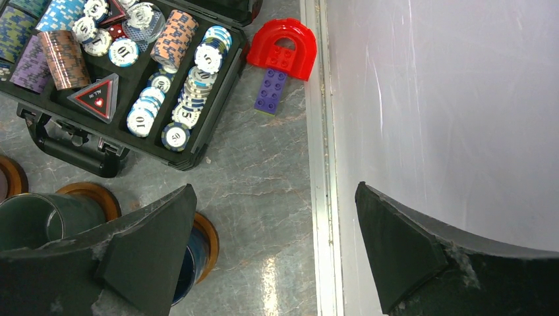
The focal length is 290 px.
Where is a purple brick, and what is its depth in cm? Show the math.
Position in the image: (270, 91)
Edges: (264, 111), (277, 71)
Apparent size = √((277 - 264)² + (111 - 71)²) = 42 px
True size ≈ 6.3 cm
Depth = focal length × true size / apparent size = 290 × 6.3 / 42 = 43.5 cm
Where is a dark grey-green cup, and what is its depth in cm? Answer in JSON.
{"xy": [32, 217], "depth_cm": 36.3}
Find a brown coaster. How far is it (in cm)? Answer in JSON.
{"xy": [92, 193], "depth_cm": 40.5}
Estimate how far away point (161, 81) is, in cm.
39.6
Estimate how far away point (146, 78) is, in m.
0.390
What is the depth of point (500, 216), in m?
0.129
